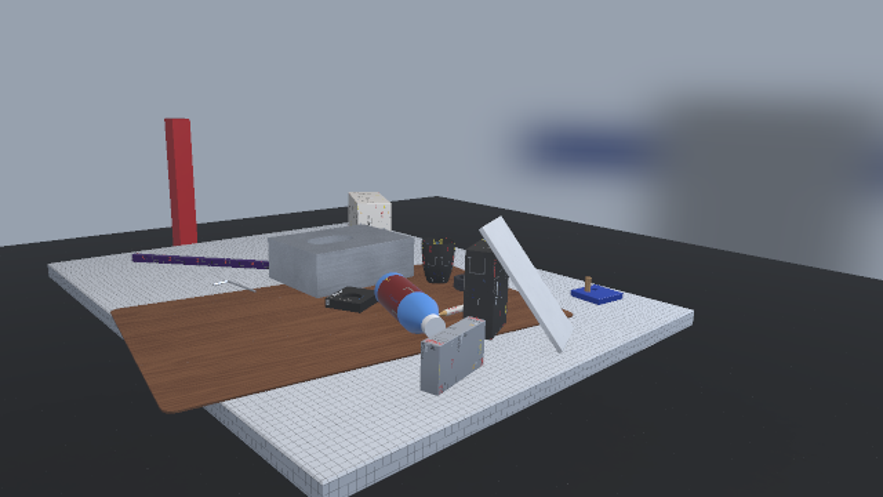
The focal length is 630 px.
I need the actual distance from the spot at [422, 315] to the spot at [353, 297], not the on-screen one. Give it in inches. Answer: 7.8 in
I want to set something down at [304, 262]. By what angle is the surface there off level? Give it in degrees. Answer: 90 deg
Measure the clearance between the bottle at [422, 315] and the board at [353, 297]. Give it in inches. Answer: 0.4 in
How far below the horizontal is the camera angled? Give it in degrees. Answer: 13 deg
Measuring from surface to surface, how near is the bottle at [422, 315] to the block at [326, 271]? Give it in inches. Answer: 3.9 in
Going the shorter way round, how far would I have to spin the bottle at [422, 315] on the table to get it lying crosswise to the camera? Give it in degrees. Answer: 67 deg
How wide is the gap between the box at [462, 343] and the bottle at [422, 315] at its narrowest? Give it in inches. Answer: 1.9 in
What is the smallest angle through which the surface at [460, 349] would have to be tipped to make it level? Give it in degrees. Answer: 90 deg
